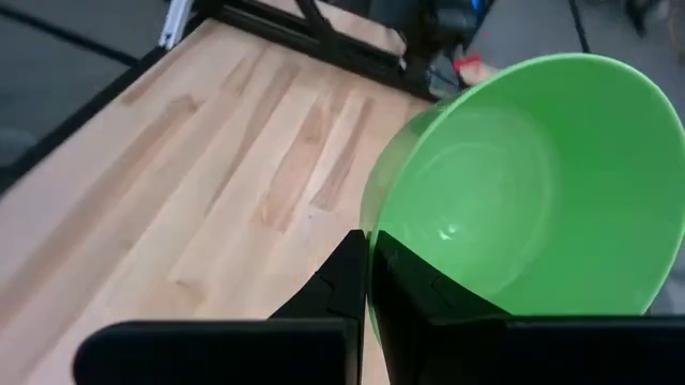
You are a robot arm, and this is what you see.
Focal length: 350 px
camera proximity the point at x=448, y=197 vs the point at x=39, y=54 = The point at x=448, y=197
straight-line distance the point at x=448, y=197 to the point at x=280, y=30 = 0.546 m
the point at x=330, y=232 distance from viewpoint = 0.412 m
